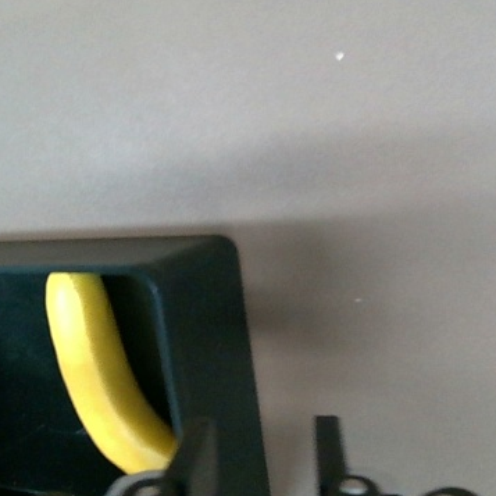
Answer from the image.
The approach-axis offset between the TCP and the banana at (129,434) is 0.184 m.
Aligning the TCP with the banana requires a shift to the left.
